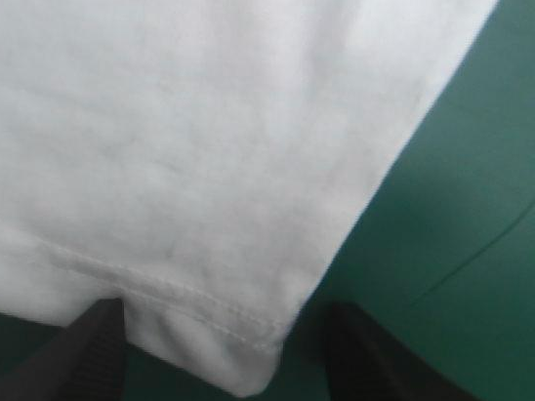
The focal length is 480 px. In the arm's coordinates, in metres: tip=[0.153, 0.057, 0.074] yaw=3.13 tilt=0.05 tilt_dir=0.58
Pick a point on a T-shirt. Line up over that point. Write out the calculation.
T-shirt: pixel (155, 155)
Going straight down, the gripper lands at: (226, 336)
Error right in the picture ≈ -0.017 m
Error up in the picture ≈ 0.047 m
Picture right, in the arm's axes = (cos(yaw), sin(yaw)) = (cos(3.13), sin(3.13)) = (-1.000, 0.012)
Picture up, in the arm's axes = (-sin(yaw), cos(yaw)) = (-0.012, -1.000)
Move = error right × picture right + error up × picture up = -0.017 × (-1.000, 0.012) + 0.047 × (-0.012, -1.000) = (0.016, -0.047) m
Target = tip + move = (0.153, 0.057) + (0.016, -0.047) = (0.169, 0.010) m
Distance to move = √(0.016² + (-0.047)²) = 0.050 m
Lined up before the move (within 0.02 m)? 0.050 ≥ 0.02, so no
